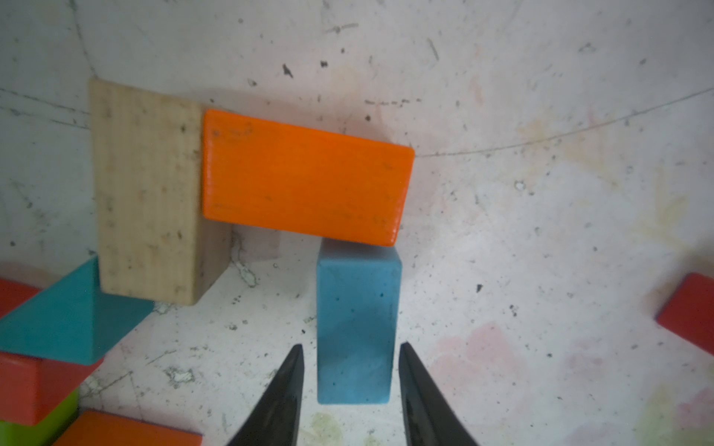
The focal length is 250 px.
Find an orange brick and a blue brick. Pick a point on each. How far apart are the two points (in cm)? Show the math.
Orange brick: pixel (305, 177), depth ~ 7.3 cm
Blue brick: pixel (356, 309), depth ~ 8.6 cm
Gap across the image ~ 4.3 cm
Depth gap = 8.6 - 7.3 = 1.3 cm
Total distance = sqrt(gap across the image**2 + depth gap**2) = sqrt(4.3**2 + 1.3**2) = 4.5 cm
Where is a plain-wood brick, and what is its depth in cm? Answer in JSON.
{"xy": [147, 194], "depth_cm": 7.2}
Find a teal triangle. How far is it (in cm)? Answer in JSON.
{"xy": [66, 320], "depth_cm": 8.1}
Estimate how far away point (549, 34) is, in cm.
9.2
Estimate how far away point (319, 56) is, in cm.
9.1
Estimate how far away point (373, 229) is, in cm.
7.8
